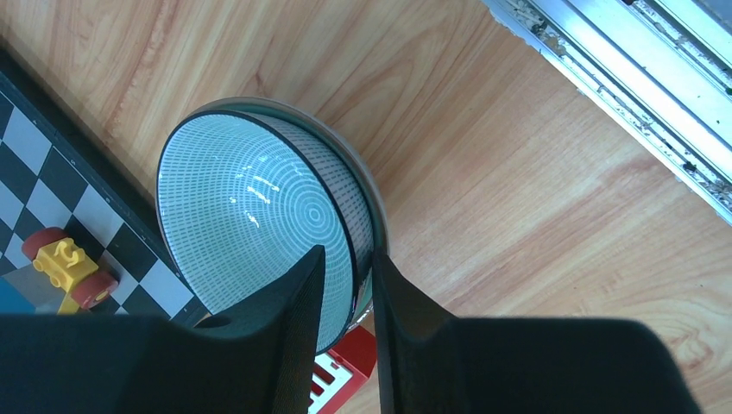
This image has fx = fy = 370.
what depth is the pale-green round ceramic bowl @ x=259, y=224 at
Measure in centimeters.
Close to 19.1cm.

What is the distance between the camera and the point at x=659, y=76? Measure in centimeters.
Approximately 17.3cm.

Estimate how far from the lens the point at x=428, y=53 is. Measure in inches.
That's 7.1in.

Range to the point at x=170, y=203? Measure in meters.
The point at x=170, y=203 sits about 0.173m away.

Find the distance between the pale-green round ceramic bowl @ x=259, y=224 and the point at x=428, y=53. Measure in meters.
~0.120m

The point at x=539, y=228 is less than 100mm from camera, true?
No.

